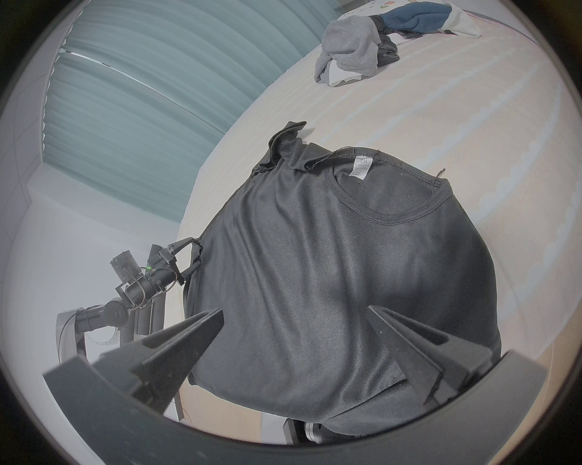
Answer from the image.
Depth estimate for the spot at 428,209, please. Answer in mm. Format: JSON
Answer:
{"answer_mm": 110}
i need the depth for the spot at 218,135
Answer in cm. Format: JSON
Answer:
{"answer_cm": 129.8}
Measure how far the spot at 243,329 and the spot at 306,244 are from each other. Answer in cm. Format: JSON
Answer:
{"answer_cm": 16.2}
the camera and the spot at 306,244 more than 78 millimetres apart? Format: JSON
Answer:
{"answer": true}
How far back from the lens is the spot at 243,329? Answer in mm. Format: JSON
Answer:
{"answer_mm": 210}
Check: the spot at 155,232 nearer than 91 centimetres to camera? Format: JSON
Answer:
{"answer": false}
